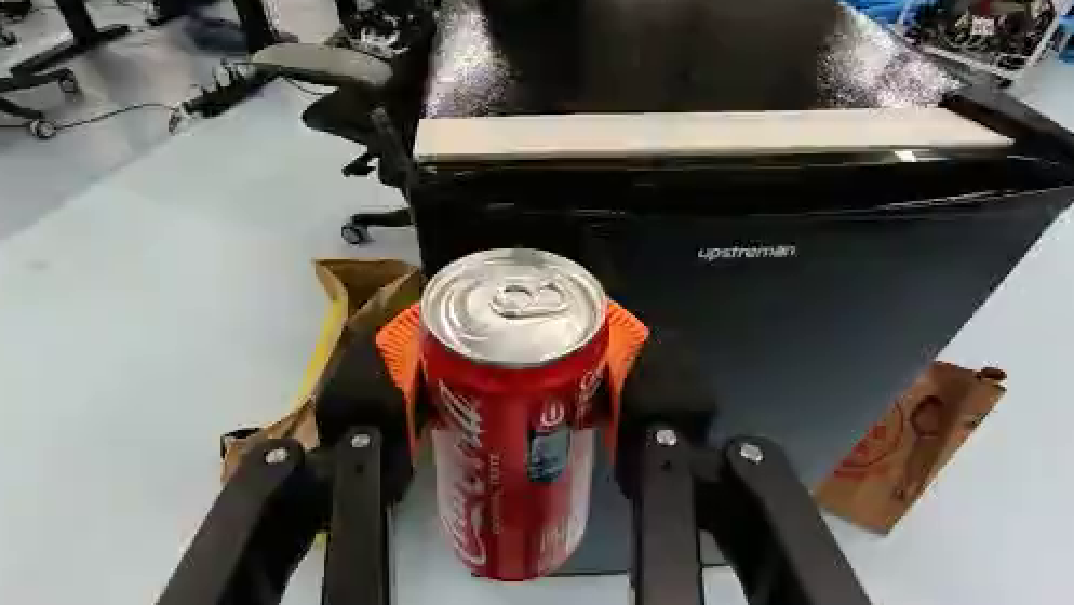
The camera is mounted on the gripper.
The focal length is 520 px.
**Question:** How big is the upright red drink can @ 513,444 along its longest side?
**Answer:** It's 117 millimeters long.

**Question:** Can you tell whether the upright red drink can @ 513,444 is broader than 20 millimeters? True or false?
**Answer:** true

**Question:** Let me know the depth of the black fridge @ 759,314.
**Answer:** Around 418 millimeters.

